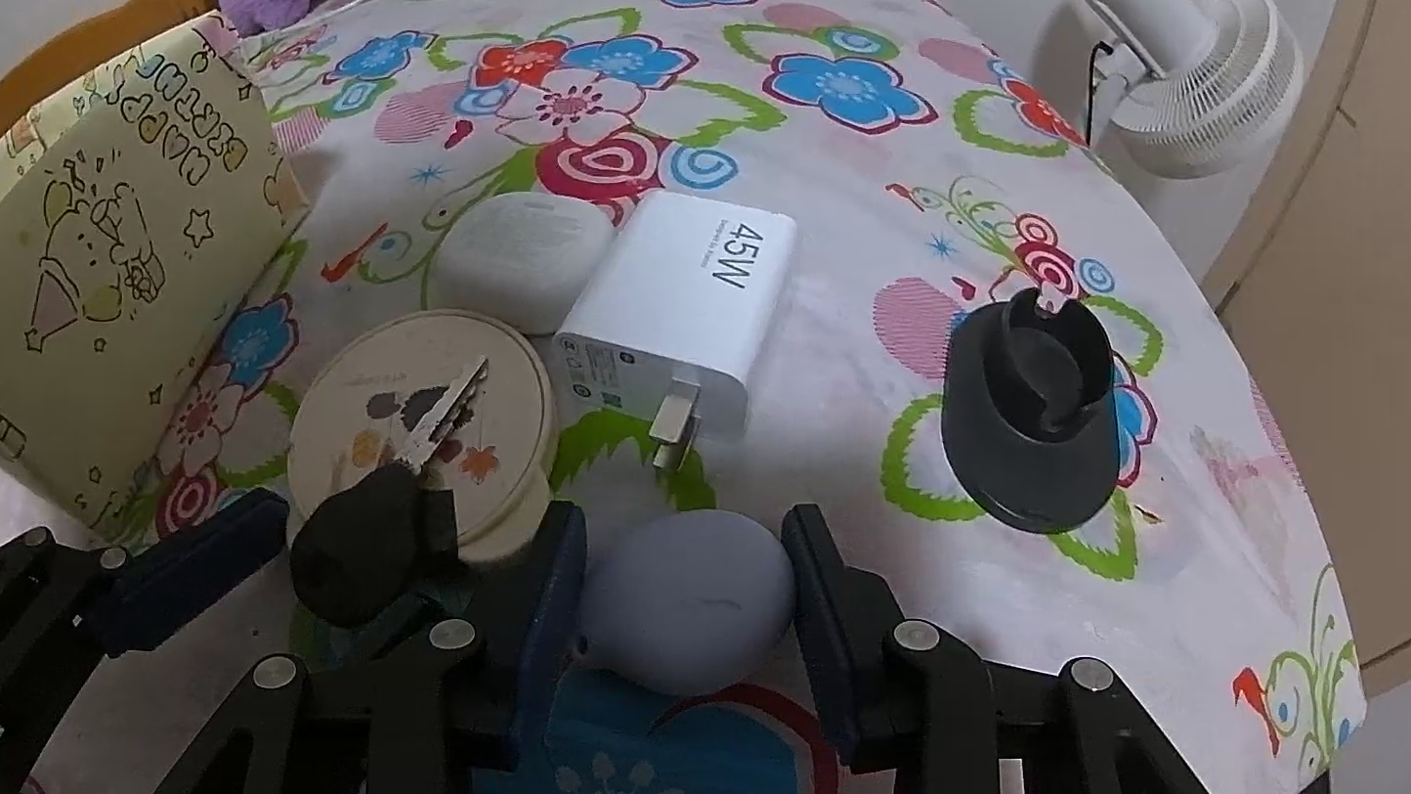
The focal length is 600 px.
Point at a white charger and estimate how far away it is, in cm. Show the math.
Location: (662, 336)
Edges: (577, 300), (758, 350)
Size in the image = sqrt((758 - 577)^2 + (350 - 300)^2) = 188 px
Actual size: about 4.3 cm
Distance from the camera = focal length * actual size / size in the image = 600 * 4.3 / 188 = 13.7 cm
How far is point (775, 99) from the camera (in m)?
0.244
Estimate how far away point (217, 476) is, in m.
0.136
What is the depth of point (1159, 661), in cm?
9.8
